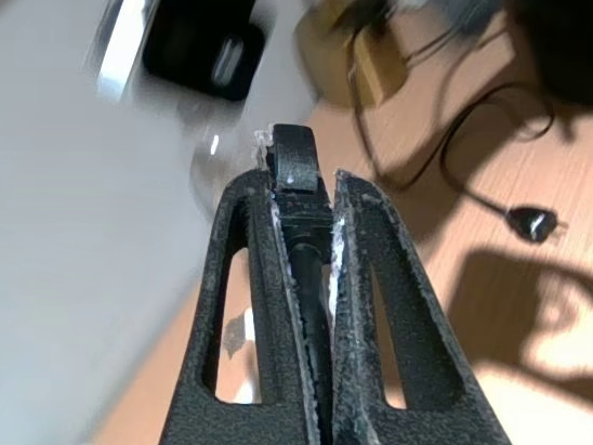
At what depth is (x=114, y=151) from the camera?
0.648 meters

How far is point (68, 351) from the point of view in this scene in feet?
2.095

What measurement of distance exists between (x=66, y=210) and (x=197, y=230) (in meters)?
0.158

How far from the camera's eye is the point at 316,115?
0.872m

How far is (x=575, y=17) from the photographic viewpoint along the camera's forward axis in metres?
0.712

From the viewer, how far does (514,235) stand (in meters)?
0.666

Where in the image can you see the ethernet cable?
[295, 160]

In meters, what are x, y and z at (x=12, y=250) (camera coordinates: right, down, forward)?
(-0.243, 0.024, 0.582)

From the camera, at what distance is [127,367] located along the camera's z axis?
2.273ft

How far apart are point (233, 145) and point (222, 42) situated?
1.733ft

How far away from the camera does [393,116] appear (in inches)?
33.96

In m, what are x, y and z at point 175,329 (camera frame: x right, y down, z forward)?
(-0.130, 0.114, 0.737)

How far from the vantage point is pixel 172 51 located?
0.762 feet

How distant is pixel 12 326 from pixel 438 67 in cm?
58.7

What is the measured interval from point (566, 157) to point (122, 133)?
429 millimetres
